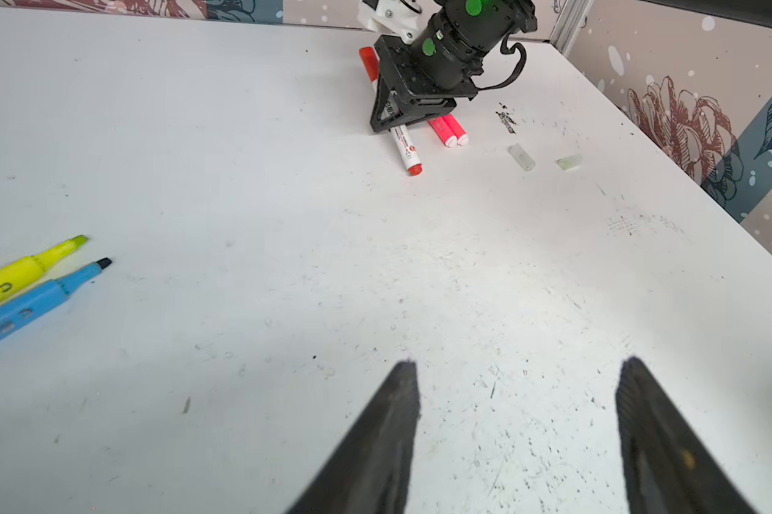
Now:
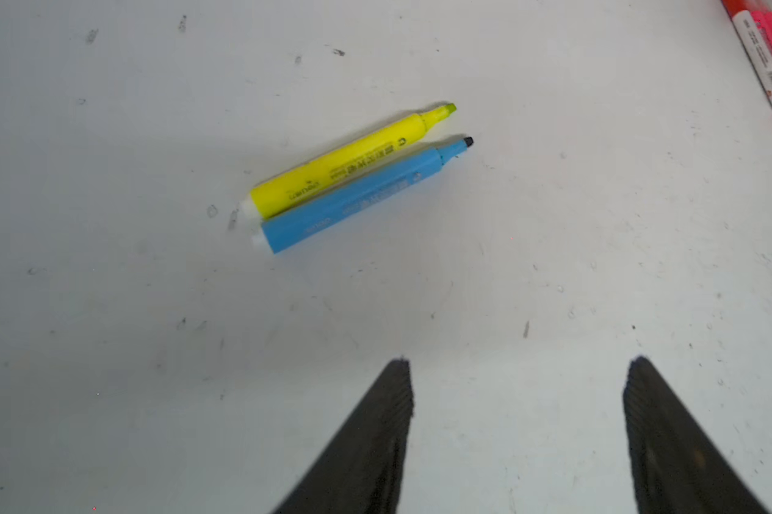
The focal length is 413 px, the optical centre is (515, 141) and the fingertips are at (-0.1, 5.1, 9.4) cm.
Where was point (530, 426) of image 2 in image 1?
[194, 490]
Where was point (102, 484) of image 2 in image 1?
out of view
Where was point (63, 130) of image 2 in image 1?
out of view
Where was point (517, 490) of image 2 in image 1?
out of view
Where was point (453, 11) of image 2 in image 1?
[86, 157]
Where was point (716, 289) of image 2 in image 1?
[398, 297]
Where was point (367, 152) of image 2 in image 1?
out of view
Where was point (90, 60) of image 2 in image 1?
out of view
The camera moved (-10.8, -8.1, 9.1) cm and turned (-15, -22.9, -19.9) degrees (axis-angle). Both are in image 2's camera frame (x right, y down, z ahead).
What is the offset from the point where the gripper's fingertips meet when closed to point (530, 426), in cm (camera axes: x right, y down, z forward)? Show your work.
In image 1: (194, 490)
Lens distortion: small
With the camera's turn undone = (194, 490) rotated by (15, 22.9, 19.9) degrees = (374, 227)
Disparity in y = 227 - 426 = -199 px
Pixels from centre = 227 - 141 = 86 px
Depth = (focal length · move down - pixels from centre · move ahead) / disparity = (413 · (-8.1) - 86 · 9.1) / (-199) = (-3345.3 - 782.6) / (-199) = -4127.9 / (-199) = 20.7 cm
Right of the camera ≈ 0.8 cm
Down from the camera ≈ 13.4 cm
From the fingertips = (right, down, depth) - fingertips = (0.8, 13.4, 20.7) - (-0.1, 5.1, 9.4) = (0.9, 8.3, 11.3) cm
If I closed now, would that point be between the fingertips? no
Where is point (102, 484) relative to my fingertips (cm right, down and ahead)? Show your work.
In image 1: out of view, so can't triangulate
Depth by eye ≈ 15.3 cm
Right of the camera ≈ -15.4 cm
Down from the camera ≈ 12.0 cm
From the fingertips = (right, down, depth) - fingertips = (-15.4, 12.0, 15.3) - (-0.1, 5.1, 9.4) = (-15.3, 6.9, 5.9) cm
If I closed now, would that point be between the fingertips? no
